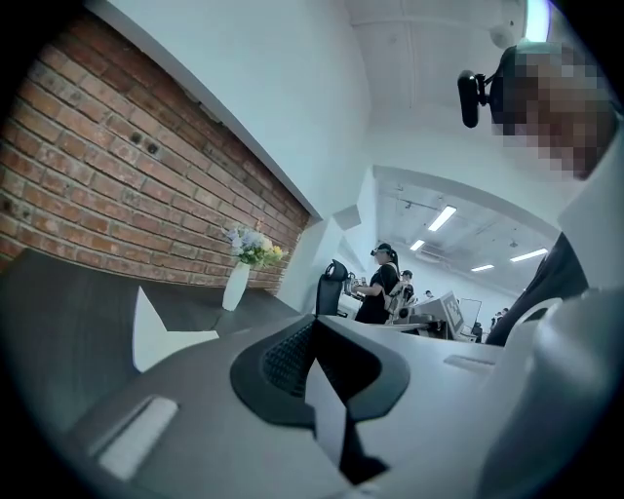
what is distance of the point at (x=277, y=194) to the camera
roughly 0.848 m
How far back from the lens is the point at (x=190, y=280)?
roughly 0.540 m
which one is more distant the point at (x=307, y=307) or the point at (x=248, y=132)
the point at (x=307, y=307)
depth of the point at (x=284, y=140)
roughly 0.586 m
